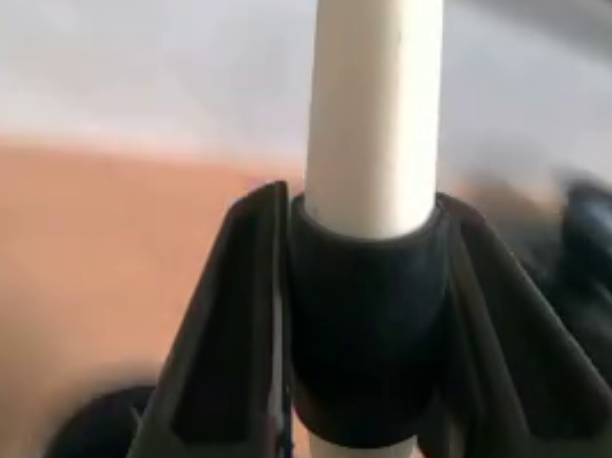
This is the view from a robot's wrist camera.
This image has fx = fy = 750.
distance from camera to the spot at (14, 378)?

Roughly 56.1 cm.

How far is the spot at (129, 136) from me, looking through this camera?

Roughly 88.7 cm.

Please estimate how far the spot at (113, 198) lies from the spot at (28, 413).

Roughly 30.6 cm.

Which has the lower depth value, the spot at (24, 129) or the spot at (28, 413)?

The spot at (28, 413).

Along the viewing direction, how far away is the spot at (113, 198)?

Roughly 79.9 cm.

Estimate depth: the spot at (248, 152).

Roughly 102.7 cm.

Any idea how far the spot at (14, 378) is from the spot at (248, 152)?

Roughly 53.5 cm.

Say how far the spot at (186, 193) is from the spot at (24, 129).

Roughly 19.5 cm.

